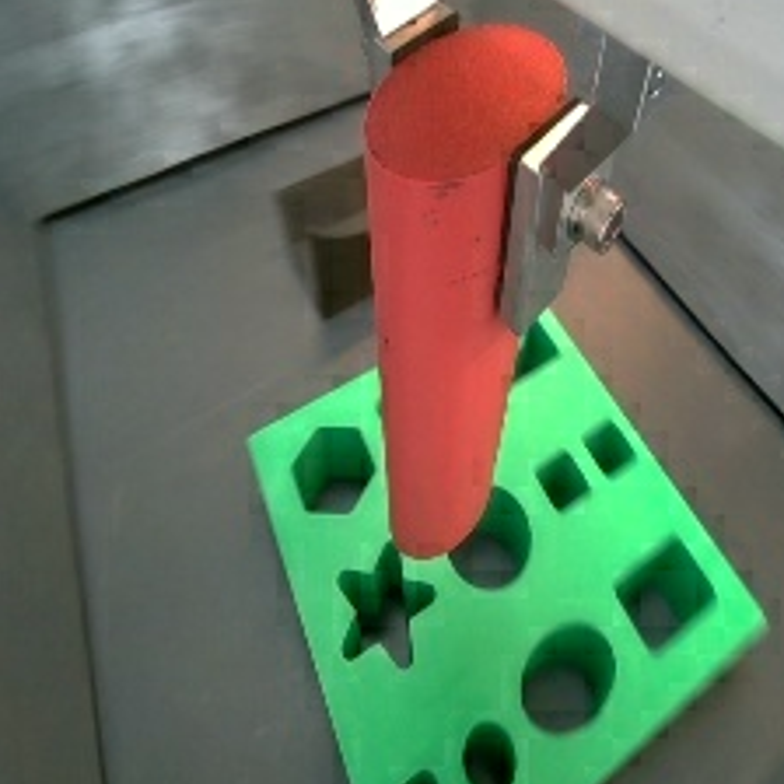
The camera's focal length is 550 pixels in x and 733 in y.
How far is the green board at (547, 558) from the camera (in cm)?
32.0
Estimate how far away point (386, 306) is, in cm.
15.0
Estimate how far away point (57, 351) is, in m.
0.455
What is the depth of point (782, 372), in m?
0.433
